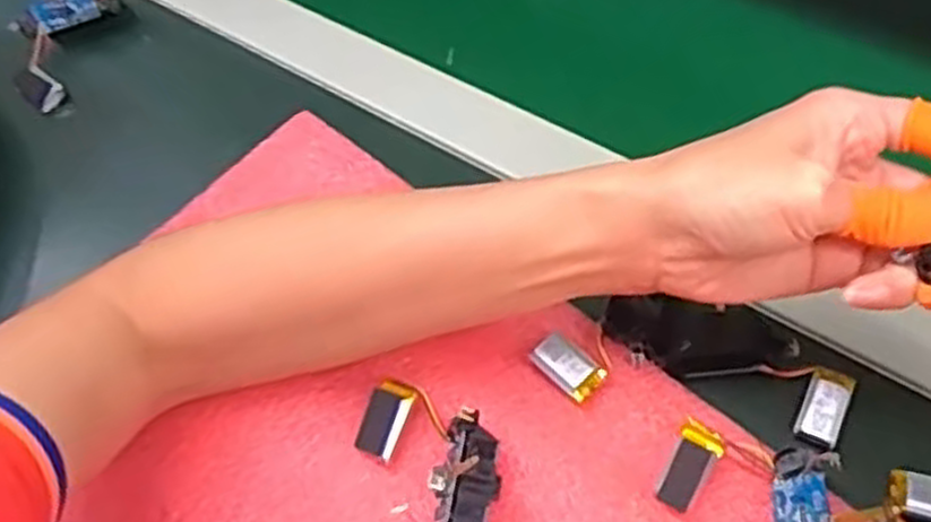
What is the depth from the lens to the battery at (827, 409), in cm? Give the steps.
Edge pixels: (836, 371), (811, 446)
Real size across the line of sight ≈ 3.2 cm
Size in pixels = sqrt((836 - 811)^2 + (446 - 371)^2) = 79 px
Focal length ≈ 900 px
Distance = focal length * real size / size in pixels = 900 * 3.2 / 79 = 36.5 cm
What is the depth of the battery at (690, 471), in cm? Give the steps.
Edge pixels: (708, 427), (667, 506)
Real size across the line of sight ≈ 3.3 cm
Size in pixels = sqrt((708 - 667)^2 + (506 - 427)^2) = 89 px
Distance = focal length * real size / size in pixels = 900 * 3.3 / 89 = 33.4 cm
